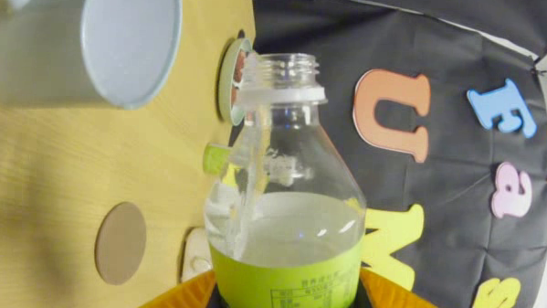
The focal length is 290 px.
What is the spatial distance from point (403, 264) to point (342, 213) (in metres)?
0.824

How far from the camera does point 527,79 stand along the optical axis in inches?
36.08

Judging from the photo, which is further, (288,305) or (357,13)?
(357,13)

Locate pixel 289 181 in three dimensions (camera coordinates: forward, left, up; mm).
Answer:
(94, -5, -10)

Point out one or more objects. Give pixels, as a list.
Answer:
- white ceramic cup (70, 31)

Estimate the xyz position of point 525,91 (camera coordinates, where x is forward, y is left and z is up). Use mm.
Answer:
(904, -1100, 317)

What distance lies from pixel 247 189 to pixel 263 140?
2.0cm

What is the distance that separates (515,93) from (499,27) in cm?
32.9

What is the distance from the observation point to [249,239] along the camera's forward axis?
0.298 feet

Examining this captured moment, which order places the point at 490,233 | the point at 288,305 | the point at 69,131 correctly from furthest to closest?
the point at 490,233, the point at 69,131, the point at 288,305

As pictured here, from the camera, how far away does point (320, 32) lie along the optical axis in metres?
0.843

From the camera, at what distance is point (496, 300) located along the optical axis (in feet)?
2.415

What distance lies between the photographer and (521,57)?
3.063ft

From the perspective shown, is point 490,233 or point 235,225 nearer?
point 235,225

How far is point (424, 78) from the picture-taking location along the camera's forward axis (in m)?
0.855

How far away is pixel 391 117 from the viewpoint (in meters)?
0.821

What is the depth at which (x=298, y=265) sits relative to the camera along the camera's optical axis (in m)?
0.087

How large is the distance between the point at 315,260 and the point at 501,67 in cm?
133.1
